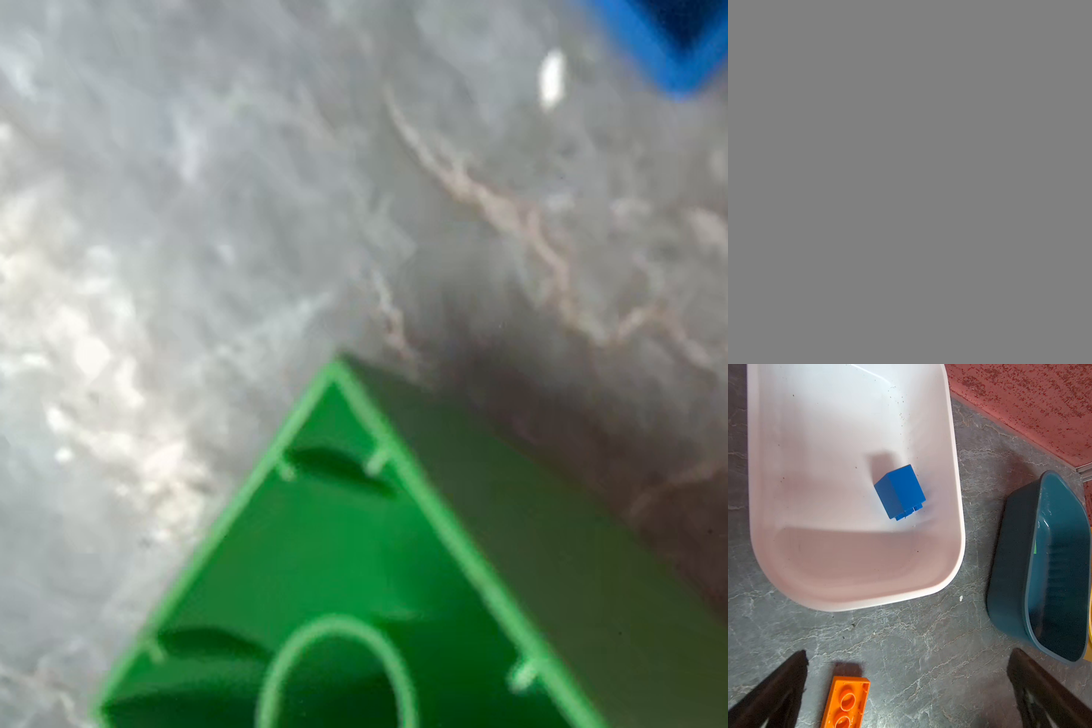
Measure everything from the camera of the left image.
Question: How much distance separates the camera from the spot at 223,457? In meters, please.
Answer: 0.079

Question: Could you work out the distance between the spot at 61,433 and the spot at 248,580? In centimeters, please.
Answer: 1.9

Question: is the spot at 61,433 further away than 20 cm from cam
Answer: no

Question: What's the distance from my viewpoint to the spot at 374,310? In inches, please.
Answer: 2.9

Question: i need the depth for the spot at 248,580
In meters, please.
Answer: 0.072

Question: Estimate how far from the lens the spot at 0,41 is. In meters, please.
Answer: 0.074

